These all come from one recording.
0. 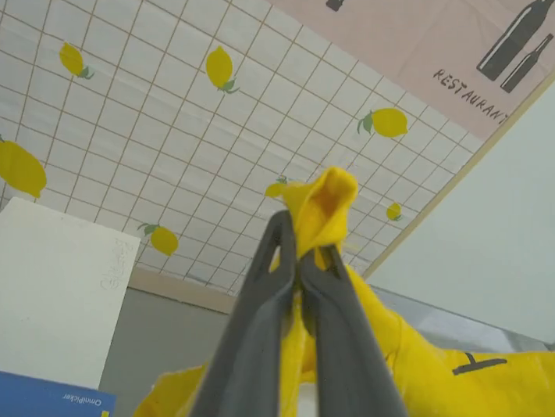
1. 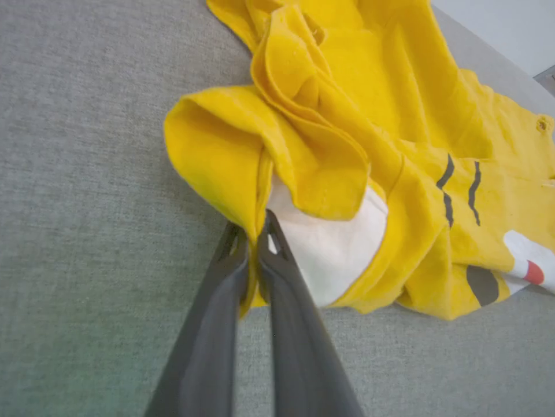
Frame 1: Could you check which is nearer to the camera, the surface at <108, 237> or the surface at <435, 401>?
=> The surface at <108, 237> is closer to the camera.
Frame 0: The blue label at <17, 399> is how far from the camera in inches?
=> Its depth is about 17.0 in.
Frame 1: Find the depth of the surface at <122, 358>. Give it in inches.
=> The camera is 3.7 in from the surface at <122, 358>.
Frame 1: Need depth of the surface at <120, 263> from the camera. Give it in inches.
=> The camera is 3.9 in from the surface at <120, 263>.
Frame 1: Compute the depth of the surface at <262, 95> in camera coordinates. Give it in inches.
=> Depth: 4.0 in.
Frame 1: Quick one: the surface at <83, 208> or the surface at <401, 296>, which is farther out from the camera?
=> It's the surface at <401, 296>.
